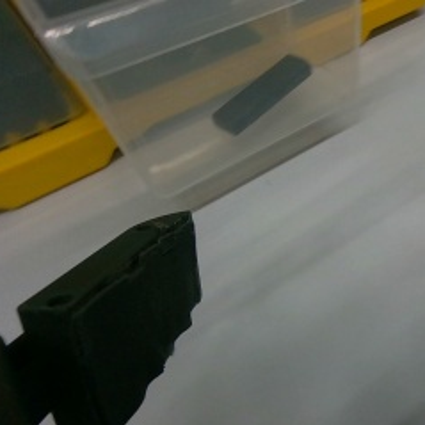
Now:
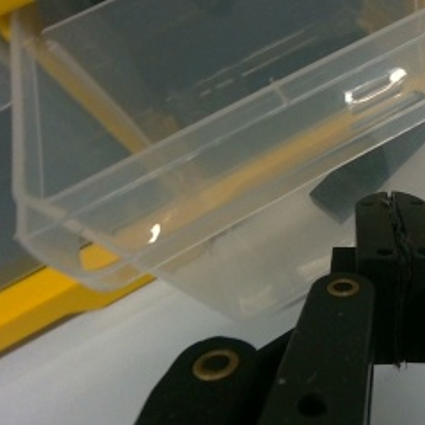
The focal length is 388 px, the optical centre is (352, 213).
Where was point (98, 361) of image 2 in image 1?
[15, 242]
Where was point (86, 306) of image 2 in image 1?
[3, 202]
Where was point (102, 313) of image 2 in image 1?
[17, 212]
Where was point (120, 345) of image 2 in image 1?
[36, 229]
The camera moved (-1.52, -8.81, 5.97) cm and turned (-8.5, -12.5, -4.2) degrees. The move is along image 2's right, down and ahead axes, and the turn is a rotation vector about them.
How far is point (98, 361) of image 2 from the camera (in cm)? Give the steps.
Match in image 1: (15, 242)
Lens distortion: small
With the camera's turn undone = (15, 242) rotated by (8.5, 12.5, 4.2) degrees = (141, 166)
Disparity in y = 166 - 361 = -195 px
Pixels from centre = 166 - 213 = -47 px
Depth = (focal length * move down - pixels from centre * move ahead) / disparity = (388 * (-8.81) - (-47) * 5.97) / (-195) = (-3418.28 - (-280.59)) / (-195) = -3137.69 / (-195) = 16.1 cm
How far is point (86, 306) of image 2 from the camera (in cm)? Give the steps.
Match in image 1: (3, 202)
Lens distortion: small
With the camera's turn undone = (3, 202) rotated by (8.5, 12.5, 4.2) degrees = (132, 130)
Disparity in y = 130 - 306 = -176 px
Pixels from centre = 130 - 213 = -83 px
Depth = (focal length * move down - pixels from centre * move ahead) / disparity = (388 * (-8.81) - (-83) * 5.97) / (-176) = (-3418.28 - (-495.51)) / (-176) = -2922.77 / (-176) = 16.6 cm
